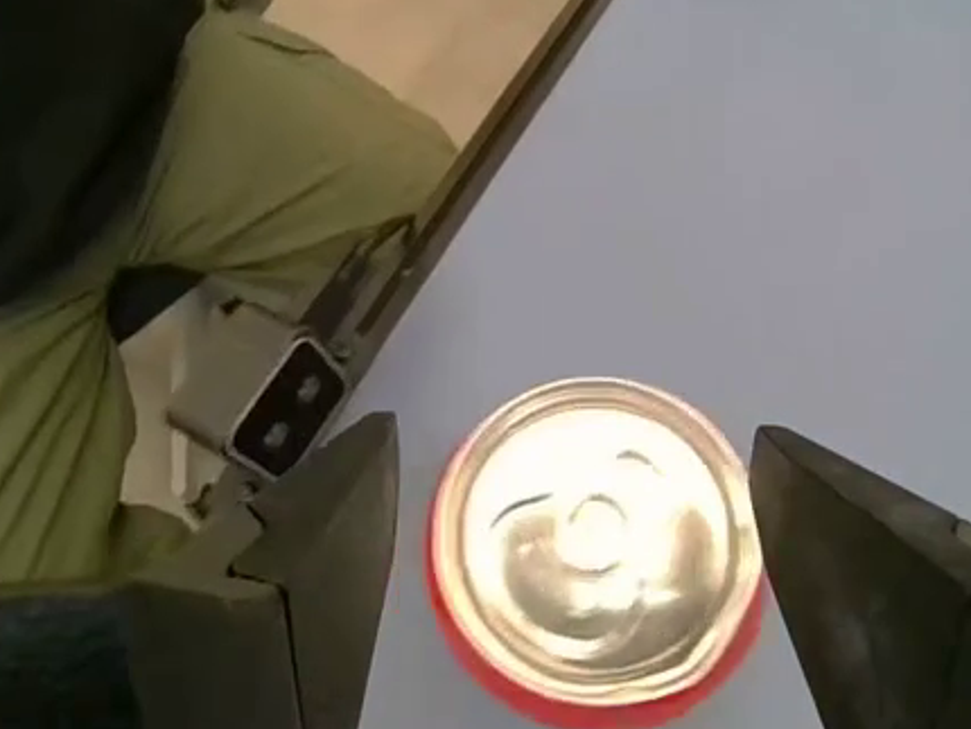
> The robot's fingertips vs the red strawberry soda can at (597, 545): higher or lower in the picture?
higher
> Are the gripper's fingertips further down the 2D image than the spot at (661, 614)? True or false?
false
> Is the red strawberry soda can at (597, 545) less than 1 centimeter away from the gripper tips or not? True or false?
false
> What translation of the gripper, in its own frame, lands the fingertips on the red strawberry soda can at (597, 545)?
0.3 cm to the right, then 2.1 cm down, then 0.7 cm forward
